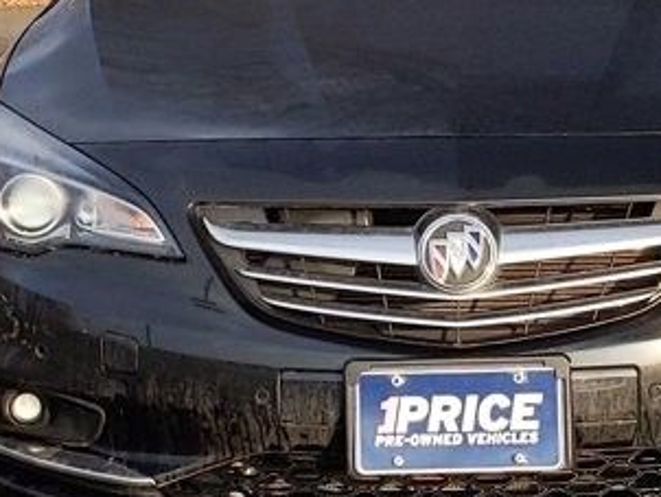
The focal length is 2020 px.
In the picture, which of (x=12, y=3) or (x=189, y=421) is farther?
(x=12, y=3)

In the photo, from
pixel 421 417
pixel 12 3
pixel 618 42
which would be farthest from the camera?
pixel 12 3

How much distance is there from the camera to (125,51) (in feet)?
12.1

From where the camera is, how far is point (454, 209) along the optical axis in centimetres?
310

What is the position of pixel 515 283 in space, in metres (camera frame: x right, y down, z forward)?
(0.28, 0.05, 3.08)

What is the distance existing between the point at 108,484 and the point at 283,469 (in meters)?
0.29

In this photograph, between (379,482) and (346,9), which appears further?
(346,9)

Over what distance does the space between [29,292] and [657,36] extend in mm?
1217

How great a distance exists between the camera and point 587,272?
10.1 feet

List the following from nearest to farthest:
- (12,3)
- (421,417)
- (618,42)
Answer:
(421,417), (618,42), (12,3)

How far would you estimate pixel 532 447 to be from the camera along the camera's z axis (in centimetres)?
303

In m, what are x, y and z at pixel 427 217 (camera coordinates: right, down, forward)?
(0.15, -0.05, 3.11)

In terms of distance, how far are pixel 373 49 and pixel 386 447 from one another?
0.85 meters

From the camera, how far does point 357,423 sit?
3.05 metres

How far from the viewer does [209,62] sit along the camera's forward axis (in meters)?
3.60

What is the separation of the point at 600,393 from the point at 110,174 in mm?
868

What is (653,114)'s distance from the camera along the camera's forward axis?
328 cm

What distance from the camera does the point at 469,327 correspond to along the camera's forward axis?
3.08 metres

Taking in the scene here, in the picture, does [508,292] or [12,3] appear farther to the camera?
[12,3]

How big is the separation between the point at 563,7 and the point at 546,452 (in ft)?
3.61

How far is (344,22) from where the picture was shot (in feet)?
12.3

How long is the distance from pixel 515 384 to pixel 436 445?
0.15 meters

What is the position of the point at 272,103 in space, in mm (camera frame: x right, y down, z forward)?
(-97, -242, 3394)
